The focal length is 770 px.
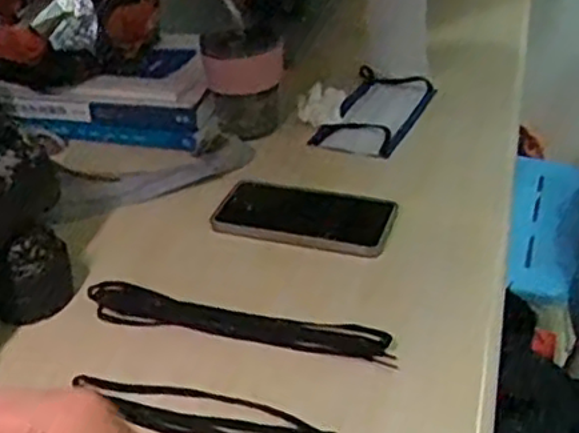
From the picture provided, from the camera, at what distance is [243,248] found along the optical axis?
67.6 cm

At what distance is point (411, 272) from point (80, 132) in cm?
43.2

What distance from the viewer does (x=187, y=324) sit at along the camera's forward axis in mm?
594

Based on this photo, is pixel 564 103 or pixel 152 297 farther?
pixel 564 103

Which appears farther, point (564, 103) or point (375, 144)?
point (564, 103)

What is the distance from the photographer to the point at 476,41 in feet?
3.47

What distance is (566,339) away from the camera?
1.05m

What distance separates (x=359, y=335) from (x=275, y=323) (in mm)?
65

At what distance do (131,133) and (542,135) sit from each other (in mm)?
902

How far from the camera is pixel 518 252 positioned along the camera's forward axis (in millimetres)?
1140

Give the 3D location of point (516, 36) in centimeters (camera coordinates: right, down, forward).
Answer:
(33.5, -26.6, 113.6)

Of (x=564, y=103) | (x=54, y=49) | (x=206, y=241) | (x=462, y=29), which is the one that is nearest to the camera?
(x=206, y=241)

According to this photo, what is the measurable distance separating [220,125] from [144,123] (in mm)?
82

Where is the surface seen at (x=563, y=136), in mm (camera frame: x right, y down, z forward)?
(525, -154, 1483)

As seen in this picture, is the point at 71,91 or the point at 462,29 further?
the point at 462,29

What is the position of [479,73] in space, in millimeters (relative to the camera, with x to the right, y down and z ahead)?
(291, -219, 1180)

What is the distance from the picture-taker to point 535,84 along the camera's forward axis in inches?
51.25

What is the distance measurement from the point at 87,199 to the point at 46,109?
175 mm

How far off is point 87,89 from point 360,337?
0.44m

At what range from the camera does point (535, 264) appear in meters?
1.11

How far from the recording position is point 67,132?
2.817 ft

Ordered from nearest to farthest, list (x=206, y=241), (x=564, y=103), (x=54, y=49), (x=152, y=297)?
1. (x=152, y=297)
2. (x=206, y=241)
3. (x=54, y=49)
4. (x=564, y=103)

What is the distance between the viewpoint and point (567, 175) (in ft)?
4.17
